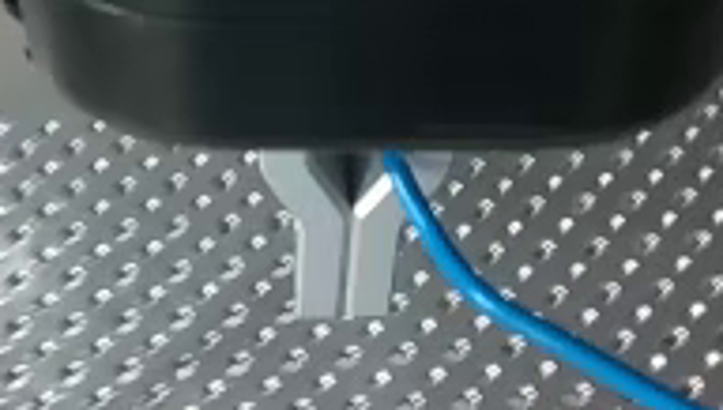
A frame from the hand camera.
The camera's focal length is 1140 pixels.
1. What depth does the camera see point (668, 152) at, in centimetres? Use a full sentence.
The z-distance from the camera to point (668, 152) is 47.6 cm.
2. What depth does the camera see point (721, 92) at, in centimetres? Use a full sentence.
The z-distance from the camera to point (721, 92) is 49.5 cm.
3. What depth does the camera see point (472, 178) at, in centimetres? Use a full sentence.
The z-distance from the camera to point (472, 178) is 46.1 cm.
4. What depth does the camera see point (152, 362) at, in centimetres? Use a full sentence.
The z-distance from the camera to point (152, 362) is 40.7 cm.
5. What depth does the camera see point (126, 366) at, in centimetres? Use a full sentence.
The z-distance from the camera to point (126, 366) is 40.5 cm.
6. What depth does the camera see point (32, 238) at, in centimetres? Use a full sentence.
The z-distance from the camera to point (32, 238) is 43.0 cm.
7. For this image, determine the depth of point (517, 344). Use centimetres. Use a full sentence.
Measured from the camera, point (517, 344) is 42.5 cm away.
